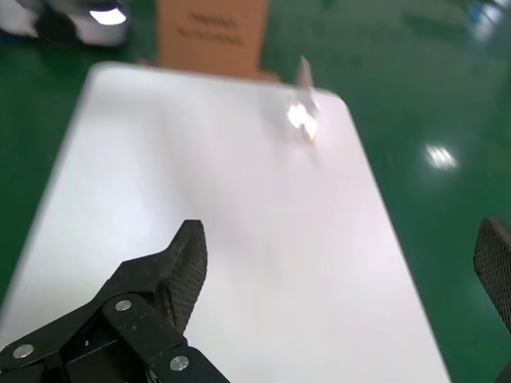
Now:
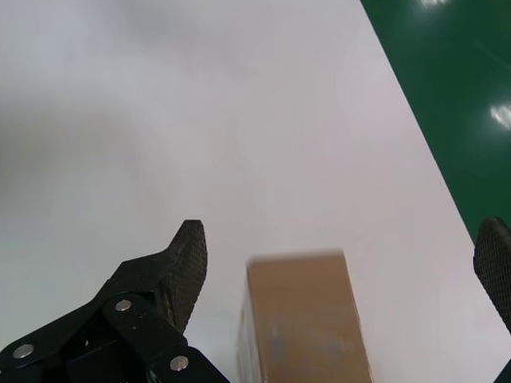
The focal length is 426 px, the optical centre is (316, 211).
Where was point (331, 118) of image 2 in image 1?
[359, 338]
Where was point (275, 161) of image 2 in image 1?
[305, 380]
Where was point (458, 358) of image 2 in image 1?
out of view
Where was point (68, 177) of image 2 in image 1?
hidden
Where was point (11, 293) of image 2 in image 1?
out of view
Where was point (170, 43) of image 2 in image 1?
[222, 249]
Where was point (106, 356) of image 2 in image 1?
on the gripper
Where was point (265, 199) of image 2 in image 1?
out of view
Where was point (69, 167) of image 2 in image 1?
hidden
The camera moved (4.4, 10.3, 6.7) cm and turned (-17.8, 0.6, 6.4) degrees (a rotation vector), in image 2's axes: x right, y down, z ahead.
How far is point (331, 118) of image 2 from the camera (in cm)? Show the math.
Match in image 1: (359, 338)
Lens distortion: small
With the camera's turn undone = (359, 338) rotated by (17.8, -0.6, -6.4) degrees = (359, 197)
Parallax in y = 197 - 118 = 79 px
Pixels from centre = 197 - 211 = -14 px
Depth = (focal length * move down - pixels from centre * move ahead) / parallax = (426 * 10.3 - (-14) * 6.7) / 79 = (4387.8 - (-93.8)) / 79 = 4481.6 / 79 = 56.7 cm
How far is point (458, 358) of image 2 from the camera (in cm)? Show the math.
Match in image 1: out of view, so can't triangulate
Estimated depth ≈ 43.8 cm
